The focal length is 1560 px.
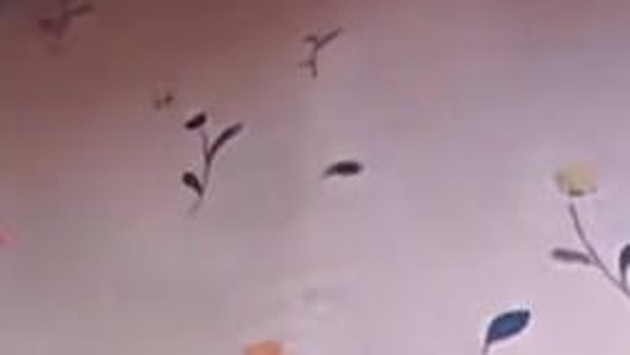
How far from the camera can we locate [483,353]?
698 millimetres

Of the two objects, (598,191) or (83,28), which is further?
(83,28)

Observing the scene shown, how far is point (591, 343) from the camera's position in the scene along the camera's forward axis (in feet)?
2.299

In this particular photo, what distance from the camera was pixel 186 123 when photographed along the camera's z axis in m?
0.855

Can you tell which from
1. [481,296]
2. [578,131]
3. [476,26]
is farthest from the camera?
[476,26]

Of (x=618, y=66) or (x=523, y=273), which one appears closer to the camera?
(x=523, y=273)

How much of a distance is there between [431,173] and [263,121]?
0.352ft

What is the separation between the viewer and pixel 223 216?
2.614 feet

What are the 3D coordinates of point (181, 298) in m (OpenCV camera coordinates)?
(-0.065, 0.059, 0.754)

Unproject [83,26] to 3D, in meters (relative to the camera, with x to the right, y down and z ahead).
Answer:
(-0.145, -0.095, 0.971)

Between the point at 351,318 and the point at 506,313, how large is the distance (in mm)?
70

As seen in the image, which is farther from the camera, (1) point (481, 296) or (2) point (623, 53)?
(2) point (623, 53)

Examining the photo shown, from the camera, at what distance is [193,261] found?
77.4 cm

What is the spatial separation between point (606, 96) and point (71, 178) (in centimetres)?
29.2

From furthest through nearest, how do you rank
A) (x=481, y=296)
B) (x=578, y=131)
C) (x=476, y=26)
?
(x=476, y=26) → (x=578, y=131) → (x=481, y=296)

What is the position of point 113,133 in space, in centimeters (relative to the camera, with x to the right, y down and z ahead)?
(-11.1, -2.4, 85.6)

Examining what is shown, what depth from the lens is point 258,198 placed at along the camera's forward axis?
2.604 feet

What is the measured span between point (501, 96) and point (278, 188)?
0.144 meters

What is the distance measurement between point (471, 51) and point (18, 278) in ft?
0.973

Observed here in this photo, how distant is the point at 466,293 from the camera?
0.725 m

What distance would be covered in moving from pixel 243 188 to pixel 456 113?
123mm

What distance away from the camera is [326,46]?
35.16 inches

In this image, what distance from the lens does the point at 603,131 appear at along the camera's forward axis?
0.829m
